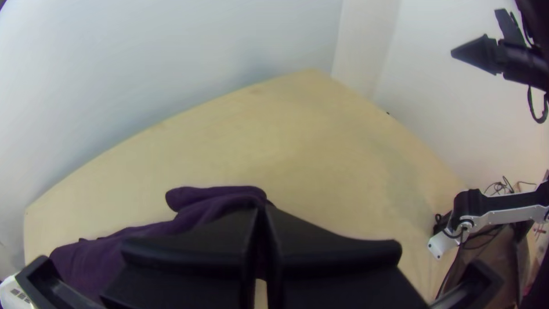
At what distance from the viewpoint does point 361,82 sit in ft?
4.479

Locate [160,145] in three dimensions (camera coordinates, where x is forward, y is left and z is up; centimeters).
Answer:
(42.6, 27.3, 2.3)

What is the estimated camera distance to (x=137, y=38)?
1.077ft

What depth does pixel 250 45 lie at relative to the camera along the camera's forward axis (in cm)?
57.8

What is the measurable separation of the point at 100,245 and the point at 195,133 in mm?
341

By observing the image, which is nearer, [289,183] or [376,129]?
[289,183]

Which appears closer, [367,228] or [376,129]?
[367,228]

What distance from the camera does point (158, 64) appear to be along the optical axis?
415 mm

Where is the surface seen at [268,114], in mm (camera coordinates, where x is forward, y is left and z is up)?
(518, 14, 104)

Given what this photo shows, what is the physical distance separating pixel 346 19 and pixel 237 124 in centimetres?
83.4

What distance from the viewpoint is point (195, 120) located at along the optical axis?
489 mm

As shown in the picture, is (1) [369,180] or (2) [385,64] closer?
(1) [369,180]

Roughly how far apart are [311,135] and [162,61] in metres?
0.427

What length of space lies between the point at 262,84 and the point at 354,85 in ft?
3.134

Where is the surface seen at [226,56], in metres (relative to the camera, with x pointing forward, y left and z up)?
(0.546, 0.143, 0.299)

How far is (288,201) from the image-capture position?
358 mm

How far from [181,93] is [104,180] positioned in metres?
0.324

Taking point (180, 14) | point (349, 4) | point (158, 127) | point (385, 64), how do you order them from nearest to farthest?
point (180, 14), point (158, 127), point (349, 4), point (385, 64)

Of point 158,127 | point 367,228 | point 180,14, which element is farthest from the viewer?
point 158,127

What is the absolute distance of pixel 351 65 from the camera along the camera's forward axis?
3.665ft

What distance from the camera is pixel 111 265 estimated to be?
0.226m

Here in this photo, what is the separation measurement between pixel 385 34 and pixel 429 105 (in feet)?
2.401

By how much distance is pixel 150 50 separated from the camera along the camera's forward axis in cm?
37.3
